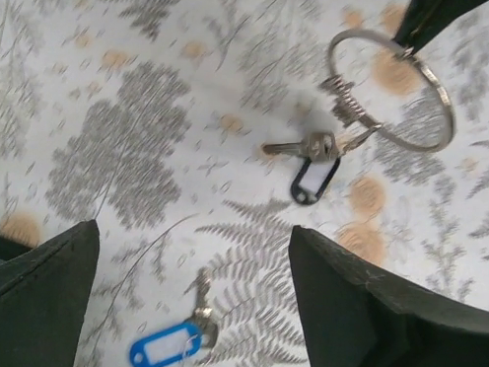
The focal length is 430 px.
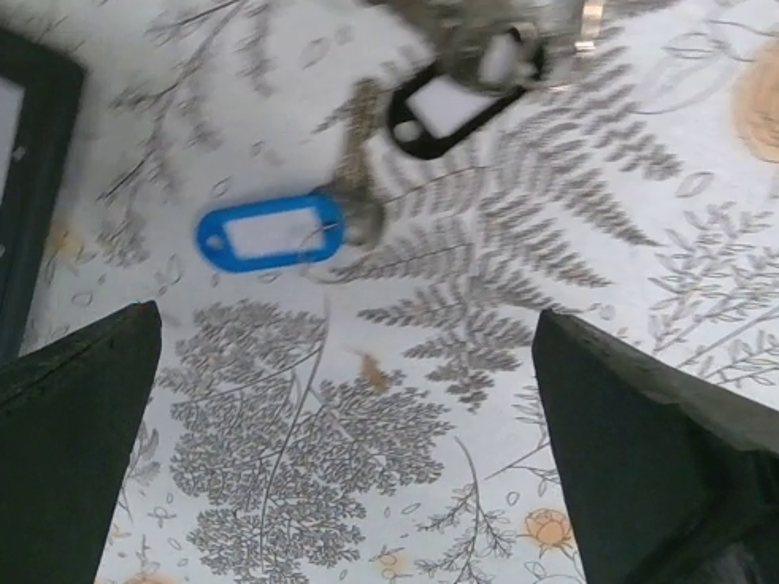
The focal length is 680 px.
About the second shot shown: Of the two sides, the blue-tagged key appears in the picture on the left.
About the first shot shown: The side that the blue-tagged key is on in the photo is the left.
